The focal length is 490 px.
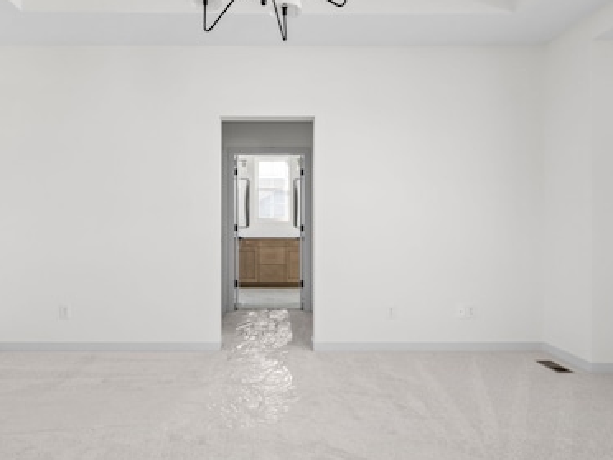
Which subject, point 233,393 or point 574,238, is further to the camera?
point 574,238

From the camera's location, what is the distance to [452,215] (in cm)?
452

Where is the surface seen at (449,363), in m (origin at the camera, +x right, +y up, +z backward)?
(1.13, -1.07, -4.12)

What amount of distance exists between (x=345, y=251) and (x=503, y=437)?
6.82ft

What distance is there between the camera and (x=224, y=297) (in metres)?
6.25

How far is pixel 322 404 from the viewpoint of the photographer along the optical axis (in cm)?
310

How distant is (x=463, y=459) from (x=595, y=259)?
2.31 metres

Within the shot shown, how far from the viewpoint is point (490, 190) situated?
179 inches

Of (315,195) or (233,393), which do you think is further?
(315,195)

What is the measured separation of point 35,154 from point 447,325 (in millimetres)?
3961

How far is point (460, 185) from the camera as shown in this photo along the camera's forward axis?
453 cm

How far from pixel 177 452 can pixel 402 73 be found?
3.56 meters

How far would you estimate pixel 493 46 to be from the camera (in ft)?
14.8

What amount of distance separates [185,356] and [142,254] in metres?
0.97

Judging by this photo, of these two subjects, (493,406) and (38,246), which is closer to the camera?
(493,406)

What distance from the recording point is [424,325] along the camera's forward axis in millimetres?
4508

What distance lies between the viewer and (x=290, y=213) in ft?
30.6

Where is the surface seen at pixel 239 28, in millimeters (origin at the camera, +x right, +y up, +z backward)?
(-549, 1618, -3912)

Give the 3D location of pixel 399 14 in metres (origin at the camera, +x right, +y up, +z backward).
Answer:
(0.68, 1.63, -3.77)

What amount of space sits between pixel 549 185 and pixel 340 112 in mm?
1931

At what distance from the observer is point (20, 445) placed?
2390 mm
